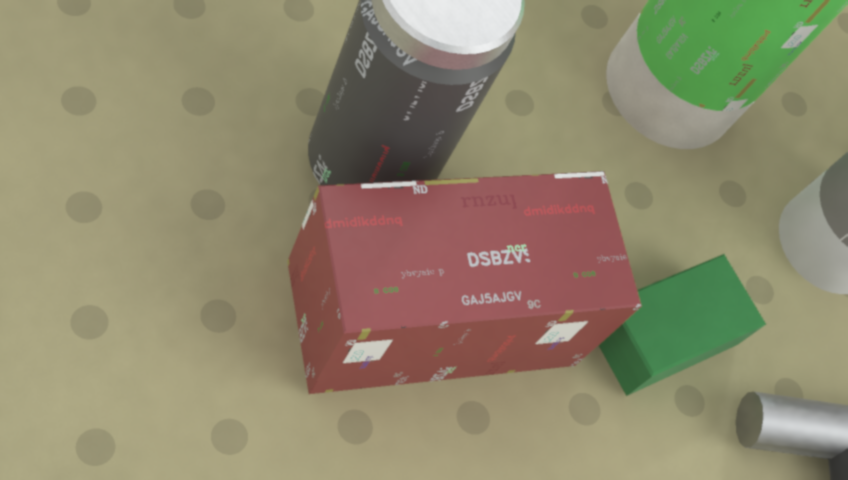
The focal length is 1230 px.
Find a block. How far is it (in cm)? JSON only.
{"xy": [681, 324], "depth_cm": 57.3}
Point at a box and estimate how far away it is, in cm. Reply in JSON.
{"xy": [457, 278], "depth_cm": 49.9}
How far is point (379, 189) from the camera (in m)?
0.507
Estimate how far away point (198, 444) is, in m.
0.521
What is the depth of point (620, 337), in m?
0.571
